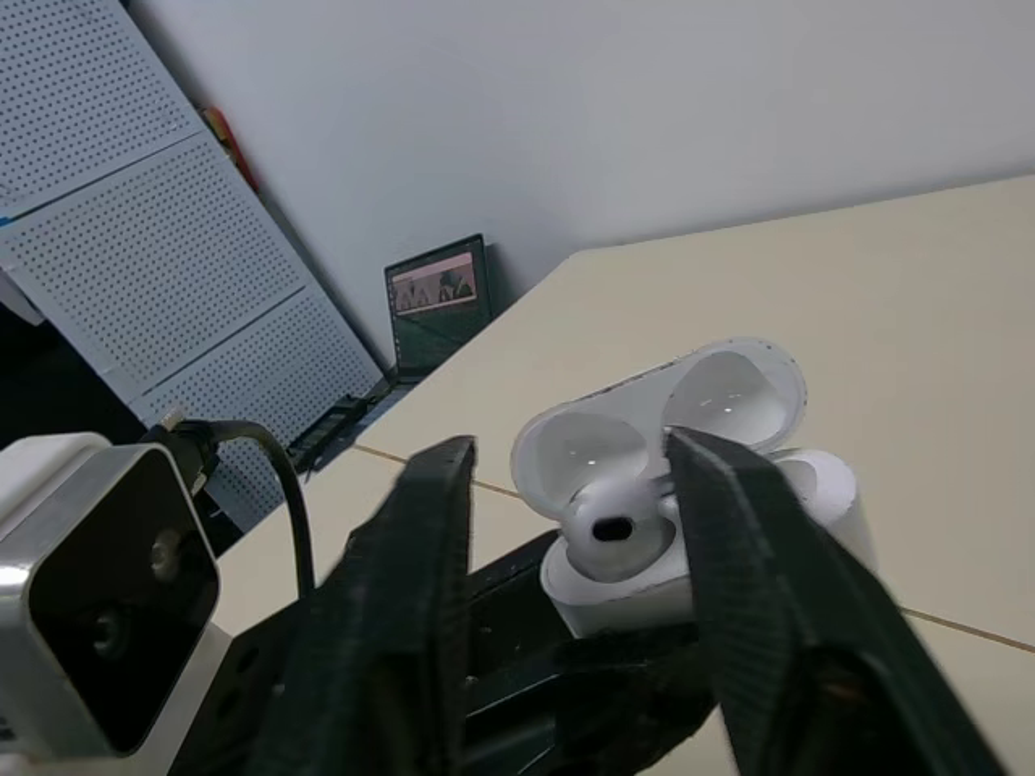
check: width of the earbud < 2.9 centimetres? yes
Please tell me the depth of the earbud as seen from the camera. 10 centimetres
